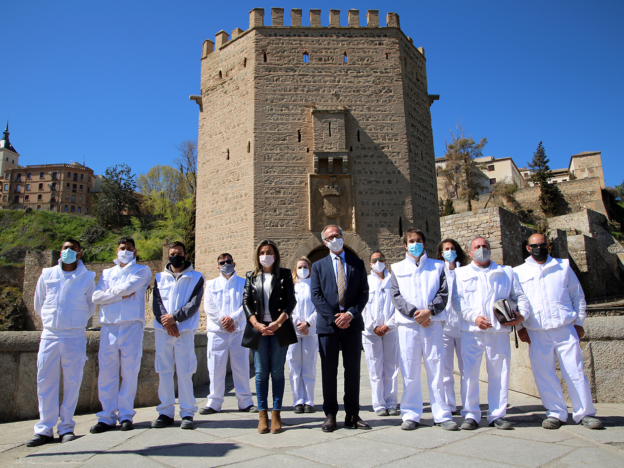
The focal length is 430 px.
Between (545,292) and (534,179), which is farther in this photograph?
(534,179)

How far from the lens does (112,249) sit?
120ft

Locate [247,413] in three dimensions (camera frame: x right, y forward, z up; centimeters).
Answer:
(-72, 475, -200)

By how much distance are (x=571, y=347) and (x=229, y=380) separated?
5263 mm

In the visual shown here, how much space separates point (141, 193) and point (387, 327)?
45.1 metres

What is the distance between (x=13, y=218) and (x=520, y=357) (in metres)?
46.2

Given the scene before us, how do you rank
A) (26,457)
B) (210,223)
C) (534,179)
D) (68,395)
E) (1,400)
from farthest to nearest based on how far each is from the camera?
(534,179) > (210,223) > (1,400) > (68,395) > (26,457)

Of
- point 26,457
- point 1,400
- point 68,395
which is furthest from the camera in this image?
point 1,400

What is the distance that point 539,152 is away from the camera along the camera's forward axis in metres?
48.8

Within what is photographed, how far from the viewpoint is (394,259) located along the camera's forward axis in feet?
43.4

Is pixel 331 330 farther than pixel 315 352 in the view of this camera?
No

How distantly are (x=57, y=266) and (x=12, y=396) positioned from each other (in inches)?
73.5

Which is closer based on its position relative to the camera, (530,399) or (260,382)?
(260,382)

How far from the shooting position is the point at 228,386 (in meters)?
6.83

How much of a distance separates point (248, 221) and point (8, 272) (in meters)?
24.3

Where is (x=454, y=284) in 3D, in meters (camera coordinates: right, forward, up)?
(1.47, 4.42, -0.51)

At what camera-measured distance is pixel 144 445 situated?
11.1 ft

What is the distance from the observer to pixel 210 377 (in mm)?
4960

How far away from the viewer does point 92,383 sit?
510cm

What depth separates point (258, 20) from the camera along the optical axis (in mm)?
14262

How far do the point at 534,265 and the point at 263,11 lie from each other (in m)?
13.2

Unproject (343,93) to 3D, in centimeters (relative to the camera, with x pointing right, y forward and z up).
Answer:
(105, 1406, 462)

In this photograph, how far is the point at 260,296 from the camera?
4.19 m
